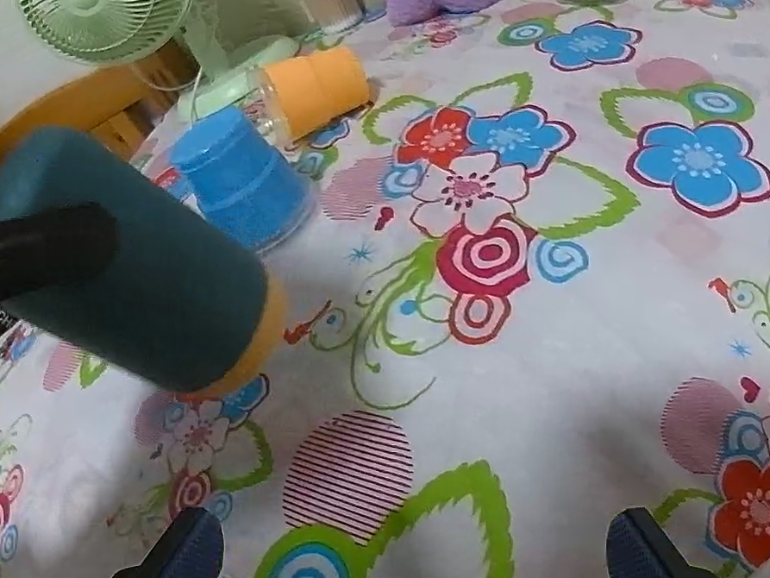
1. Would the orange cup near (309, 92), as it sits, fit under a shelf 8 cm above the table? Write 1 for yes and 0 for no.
1
